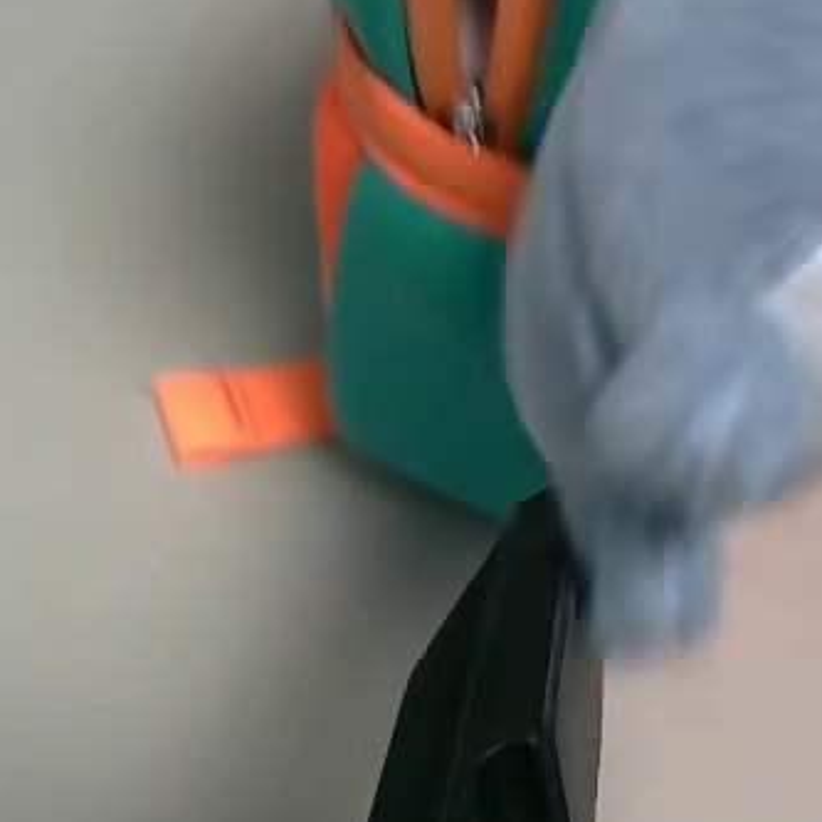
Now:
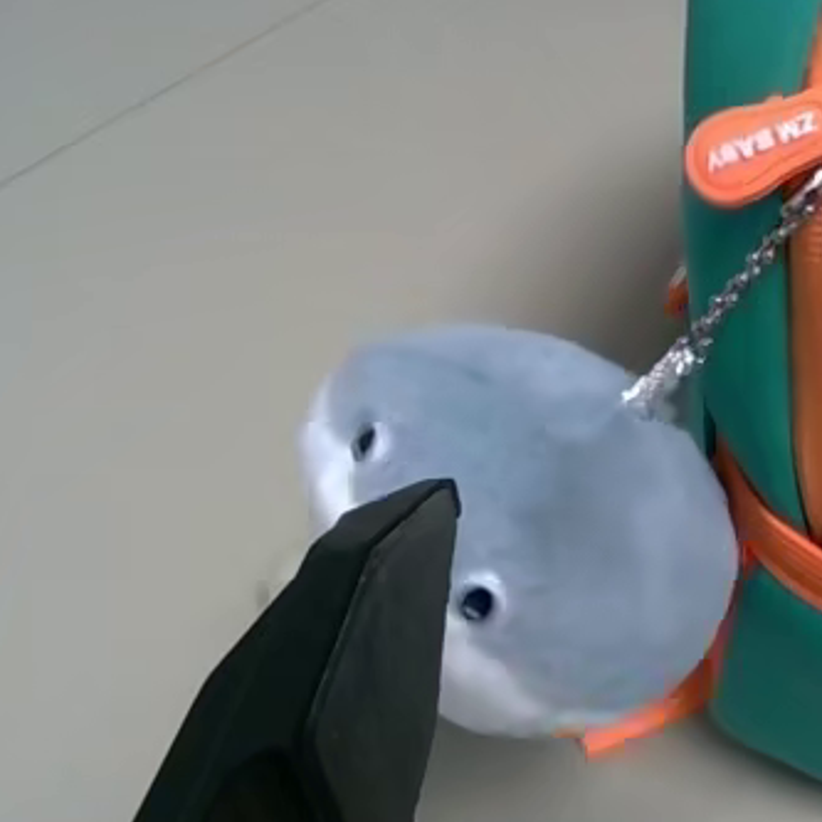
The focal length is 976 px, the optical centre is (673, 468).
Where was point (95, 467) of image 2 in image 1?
out of view
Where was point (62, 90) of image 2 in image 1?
out of view
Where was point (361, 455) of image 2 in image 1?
out of view
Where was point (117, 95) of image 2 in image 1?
out of view
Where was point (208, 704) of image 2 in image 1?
on the gripper
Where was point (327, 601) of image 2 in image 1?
on the gripper
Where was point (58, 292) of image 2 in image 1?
out of view
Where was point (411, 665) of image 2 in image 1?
on the gripper
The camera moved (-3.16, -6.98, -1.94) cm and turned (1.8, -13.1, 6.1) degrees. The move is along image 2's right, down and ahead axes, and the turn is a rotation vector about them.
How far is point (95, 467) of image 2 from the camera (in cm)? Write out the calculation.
Match in image 1: out of view, so can't triangulate
Estimated depth: about 30.7 cm
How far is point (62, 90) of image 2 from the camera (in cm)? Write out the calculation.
Match in image 1: out of view, so can't triangulate
Estimated depth: about 43.8 cm
